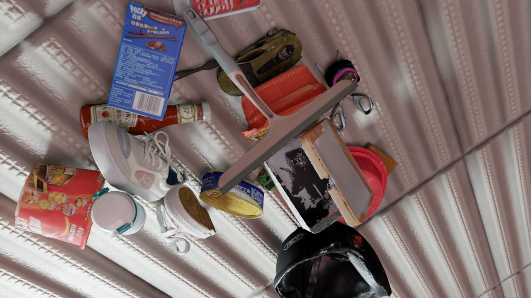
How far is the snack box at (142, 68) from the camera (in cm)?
57.3
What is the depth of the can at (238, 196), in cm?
76.7
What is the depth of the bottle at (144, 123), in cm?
63.2
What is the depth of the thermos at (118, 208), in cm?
63.1
